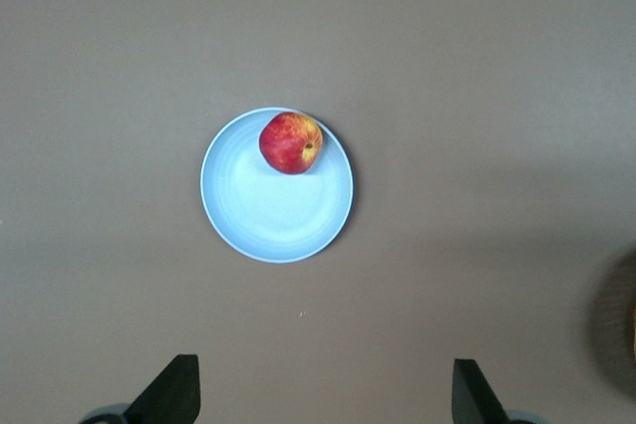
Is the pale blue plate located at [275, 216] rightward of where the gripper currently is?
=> Nope
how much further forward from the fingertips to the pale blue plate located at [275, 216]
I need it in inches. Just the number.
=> 16.5
